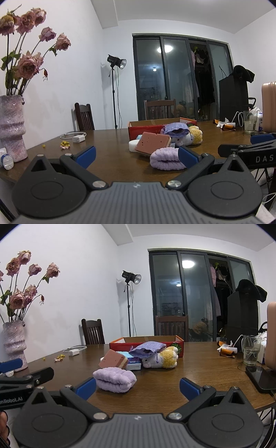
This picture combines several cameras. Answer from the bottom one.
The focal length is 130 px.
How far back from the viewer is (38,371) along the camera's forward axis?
0.125m

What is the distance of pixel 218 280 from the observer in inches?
93.71

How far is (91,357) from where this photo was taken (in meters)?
0.623

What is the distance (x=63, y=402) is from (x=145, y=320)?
2.177 m

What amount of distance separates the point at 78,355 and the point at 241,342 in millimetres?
869

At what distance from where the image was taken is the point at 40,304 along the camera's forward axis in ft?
2.035

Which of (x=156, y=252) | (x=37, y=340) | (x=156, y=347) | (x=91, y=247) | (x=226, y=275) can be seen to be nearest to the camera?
(x=156, y=347)

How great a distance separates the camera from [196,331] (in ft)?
7.275

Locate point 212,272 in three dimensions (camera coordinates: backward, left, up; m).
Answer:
(-2.047, -1.585, 1.640)

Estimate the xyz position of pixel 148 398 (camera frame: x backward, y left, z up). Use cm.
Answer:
(-25.5, -2.0, -10.5)

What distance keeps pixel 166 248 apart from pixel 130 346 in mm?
2324

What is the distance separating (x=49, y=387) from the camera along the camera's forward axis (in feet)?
0.974

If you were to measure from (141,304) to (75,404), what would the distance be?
2219mm

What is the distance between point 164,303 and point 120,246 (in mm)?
1495

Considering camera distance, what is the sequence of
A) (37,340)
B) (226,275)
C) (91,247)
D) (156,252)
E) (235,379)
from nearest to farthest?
1. (235,379)
2. (37,340)
3. (91,247)
4. (156,252)
5. (226,275)

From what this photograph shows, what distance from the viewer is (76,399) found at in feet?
0.226

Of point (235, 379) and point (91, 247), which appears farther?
point (91, 247)

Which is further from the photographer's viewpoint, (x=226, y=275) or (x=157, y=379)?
(x=226, y=275)

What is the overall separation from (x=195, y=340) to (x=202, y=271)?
4.477 ft

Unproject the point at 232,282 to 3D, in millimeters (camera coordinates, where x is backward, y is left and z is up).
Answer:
(-1777, -1869, 1311)

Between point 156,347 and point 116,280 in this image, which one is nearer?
point 156,347

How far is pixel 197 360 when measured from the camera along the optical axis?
1.541 ft

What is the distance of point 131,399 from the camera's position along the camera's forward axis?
0.253m
